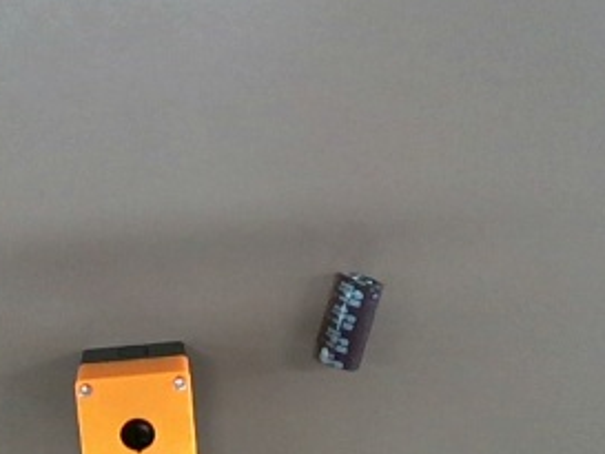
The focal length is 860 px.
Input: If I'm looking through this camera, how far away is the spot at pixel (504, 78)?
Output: Maybe 0.60m.
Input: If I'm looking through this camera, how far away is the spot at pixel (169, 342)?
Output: Maybe 0.59m.
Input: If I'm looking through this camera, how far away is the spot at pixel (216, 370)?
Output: Maybe 0.60m.
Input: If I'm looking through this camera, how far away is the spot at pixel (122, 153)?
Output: Maybe 0.56m.
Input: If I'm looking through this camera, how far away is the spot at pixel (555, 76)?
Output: Maybe 0.60m.
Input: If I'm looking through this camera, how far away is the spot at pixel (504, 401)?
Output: Maybe 0.64m.
